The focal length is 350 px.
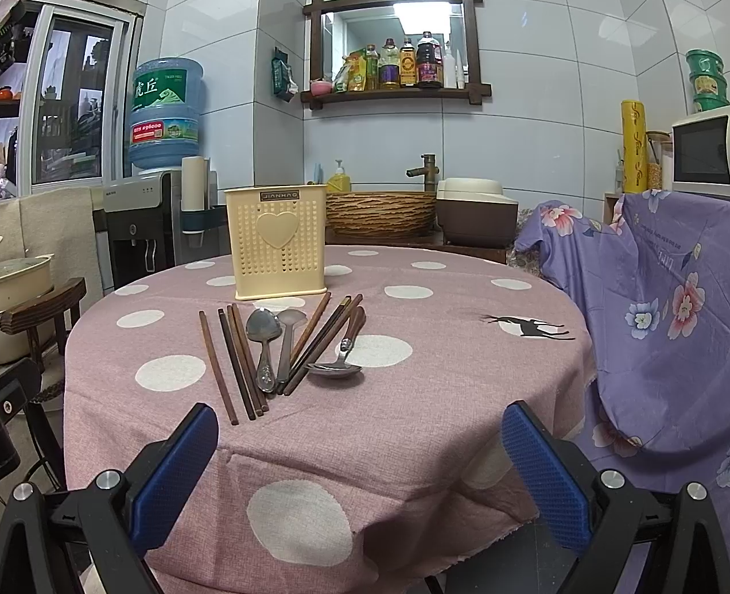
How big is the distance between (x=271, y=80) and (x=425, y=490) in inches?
53.03

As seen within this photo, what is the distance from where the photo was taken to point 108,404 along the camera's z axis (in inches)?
8.48

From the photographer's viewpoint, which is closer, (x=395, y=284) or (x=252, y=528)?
(x=252, y=528)

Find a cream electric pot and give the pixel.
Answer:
(0, 289)

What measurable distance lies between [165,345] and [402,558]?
0.302m

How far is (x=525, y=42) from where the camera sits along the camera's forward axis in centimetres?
105.9

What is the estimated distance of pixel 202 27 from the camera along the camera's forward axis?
973 mm

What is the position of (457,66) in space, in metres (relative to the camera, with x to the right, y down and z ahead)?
(0.356, -0.884, 1.118)

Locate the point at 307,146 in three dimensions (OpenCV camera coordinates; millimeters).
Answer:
(-246, -656, 1428)

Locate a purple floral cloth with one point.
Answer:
[703,307]

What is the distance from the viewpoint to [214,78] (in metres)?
1.027

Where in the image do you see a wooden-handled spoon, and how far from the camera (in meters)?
(341, 358), 0.309 meters

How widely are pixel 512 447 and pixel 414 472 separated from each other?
0.352 feet

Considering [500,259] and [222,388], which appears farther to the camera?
[500,259]

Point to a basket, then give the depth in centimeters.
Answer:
(381, 212), 100.7 centimeters

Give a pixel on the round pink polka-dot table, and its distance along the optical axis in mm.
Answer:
(416, 393), 255 mm

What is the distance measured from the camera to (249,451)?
0.627 feet

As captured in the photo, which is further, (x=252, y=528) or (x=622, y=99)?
(x=622, y=99)

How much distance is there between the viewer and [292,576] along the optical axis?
16.2 cm

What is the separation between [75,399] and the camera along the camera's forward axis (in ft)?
0.734

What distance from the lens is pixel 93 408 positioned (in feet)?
0.703

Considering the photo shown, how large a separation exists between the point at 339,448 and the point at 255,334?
0.184 meters

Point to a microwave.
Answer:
(726, 149)
